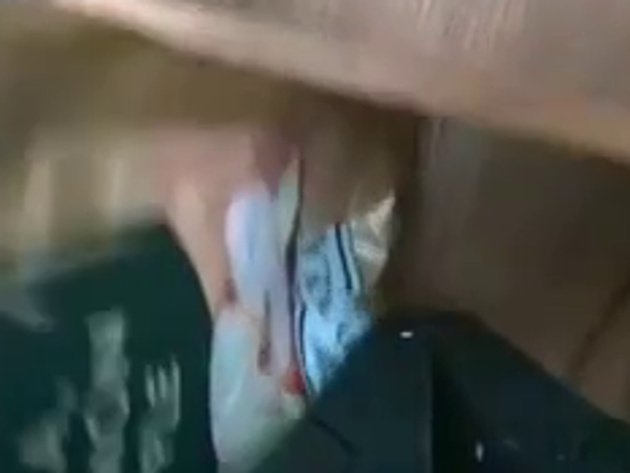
The distance between the lens and the surface at (355, 433) is 7.2 cm.
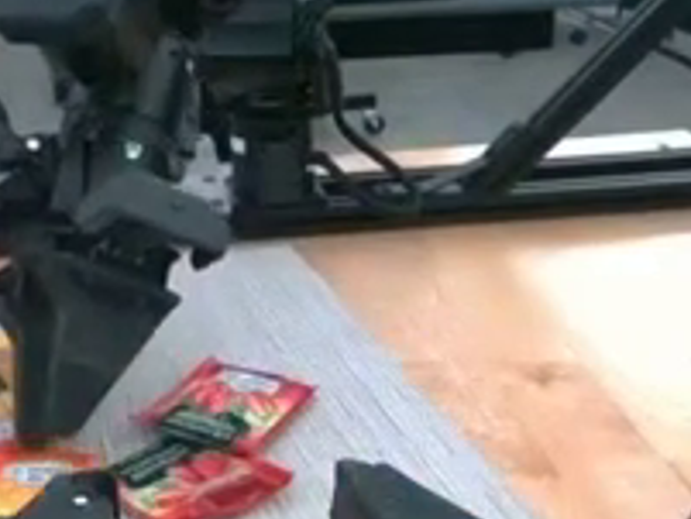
The distance between the lens and the surface at (524, 46) is 122.8 cm.
